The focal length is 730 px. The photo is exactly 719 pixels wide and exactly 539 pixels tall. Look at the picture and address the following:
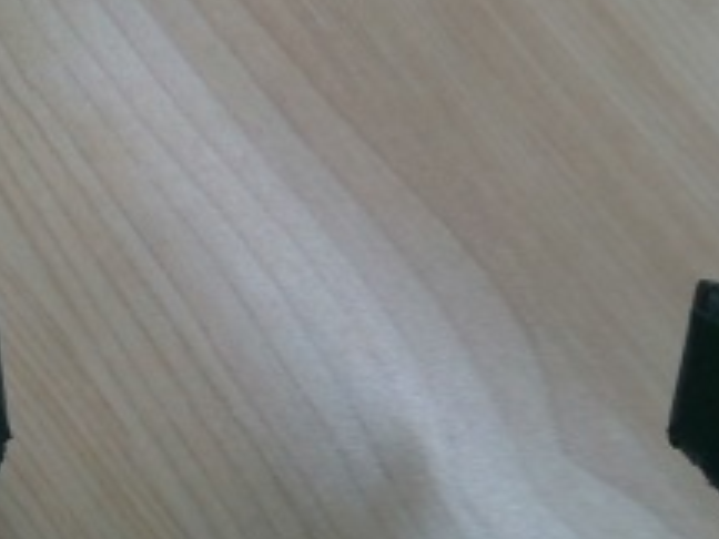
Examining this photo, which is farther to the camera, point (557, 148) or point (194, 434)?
point (557, 148)

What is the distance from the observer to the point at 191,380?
15.0cm

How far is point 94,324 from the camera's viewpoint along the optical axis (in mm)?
150

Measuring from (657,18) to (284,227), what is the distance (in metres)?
0.12

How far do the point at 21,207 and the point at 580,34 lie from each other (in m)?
0.15

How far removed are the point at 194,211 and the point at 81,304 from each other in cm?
3.3

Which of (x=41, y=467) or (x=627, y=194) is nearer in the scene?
(x=41, y=467)

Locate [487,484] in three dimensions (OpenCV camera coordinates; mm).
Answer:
(26, 45, 156)

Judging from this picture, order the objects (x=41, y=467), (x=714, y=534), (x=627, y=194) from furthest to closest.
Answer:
(x=627, y=194) → (x=714, y=534) → (x=41, y=467)

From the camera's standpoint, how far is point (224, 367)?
0.500ft

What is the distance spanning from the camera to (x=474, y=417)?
16.0 cm

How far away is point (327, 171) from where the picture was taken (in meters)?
0.17

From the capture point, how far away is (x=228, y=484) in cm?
14.5

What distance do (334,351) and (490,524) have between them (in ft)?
0.16

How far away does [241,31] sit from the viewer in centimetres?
17.9

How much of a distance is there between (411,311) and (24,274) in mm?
85

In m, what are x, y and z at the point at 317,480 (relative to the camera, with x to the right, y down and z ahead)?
(-0.009, 0.043, 0.149)

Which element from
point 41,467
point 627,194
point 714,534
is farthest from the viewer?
point 627,194

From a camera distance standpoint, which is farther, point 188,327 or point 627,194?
point 627,194

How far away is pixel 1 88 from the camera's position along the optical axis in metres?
0.16

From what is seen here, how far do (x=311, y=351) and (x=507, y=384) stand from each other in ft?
0.14

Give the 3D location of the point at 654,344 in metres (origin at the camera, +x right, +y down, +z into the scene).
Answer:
(0.066, 0.017, 0.173)

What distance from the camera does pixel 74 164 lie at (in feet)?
0.52
